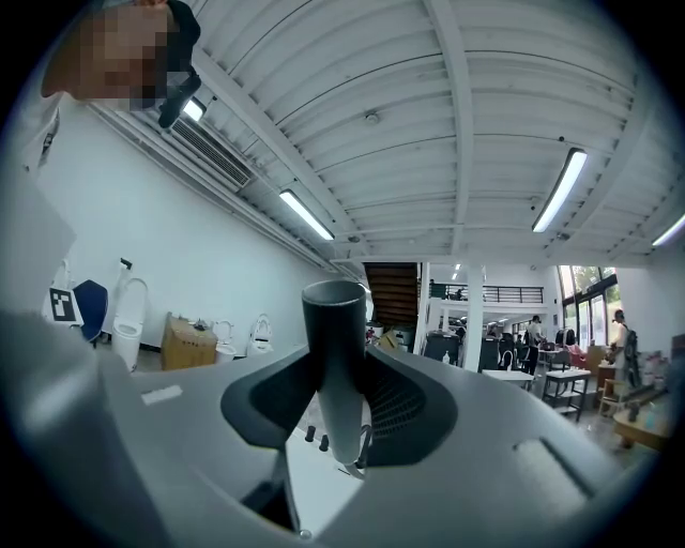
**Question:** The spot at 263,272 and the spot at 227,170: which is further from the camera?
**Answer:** spot at 263,272

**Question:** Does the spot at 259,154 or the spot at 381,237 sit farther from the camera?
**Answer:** spot at 381,237

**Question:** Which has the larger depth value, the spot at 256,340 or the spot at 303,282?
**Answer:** spot at 303,282

